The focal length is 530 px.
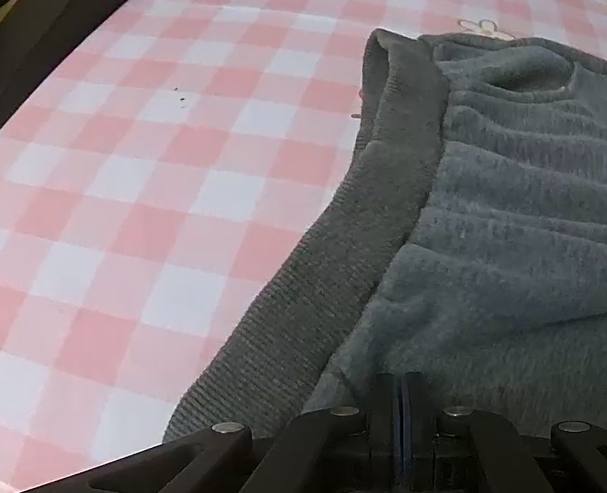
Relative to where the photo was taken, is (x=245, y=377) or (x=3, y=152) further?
(x=3, y=152)

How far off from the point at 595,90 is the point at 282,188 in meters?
0.17

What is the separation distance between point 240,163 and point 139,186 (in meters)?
0.05

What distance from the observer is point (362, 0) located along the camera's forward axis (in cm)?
34.0

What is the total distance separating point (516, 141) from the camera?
0.698 feet

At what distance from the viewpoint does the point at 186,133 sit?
250mm

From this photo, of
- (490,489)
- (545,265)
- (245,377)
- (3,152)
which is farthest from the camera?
(3,152)

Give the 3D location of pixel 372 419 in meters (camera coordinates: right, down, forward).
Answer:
(0.014, 0.036, 0.108)

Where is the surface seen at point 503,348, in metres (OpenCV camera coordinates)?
(0.063, 0.033, 0.160)

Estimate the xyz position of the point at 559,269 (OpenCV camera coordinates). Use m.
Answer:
(0.089, 0.008, 0.171)

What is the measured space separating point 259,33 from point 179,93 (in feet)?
0.24

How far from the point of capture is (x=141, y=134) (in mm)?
250

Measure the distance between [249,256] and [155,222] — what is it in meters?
0.04

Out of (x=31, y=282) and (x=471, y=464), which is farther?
(x=31, y=282)

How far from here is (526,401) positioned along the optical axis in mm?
152

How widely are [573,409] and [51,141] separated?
0.26m

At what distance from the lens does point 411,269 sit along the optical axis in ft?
0.57

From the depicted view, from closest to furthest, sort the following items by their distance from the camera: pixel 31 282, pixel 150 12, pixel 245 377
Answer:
pixel 245 377, pixel 31 282, pixel 150 12

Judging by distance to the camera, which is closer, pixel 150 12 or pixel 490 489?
pixel 490 489

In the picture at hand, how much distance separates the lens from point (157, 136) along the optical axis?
9.81 inches

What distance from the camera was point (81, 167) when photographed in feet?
0.78

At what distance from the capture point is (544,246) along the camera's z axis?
0.18 metres

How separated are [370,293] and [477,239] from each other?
0.04 meters
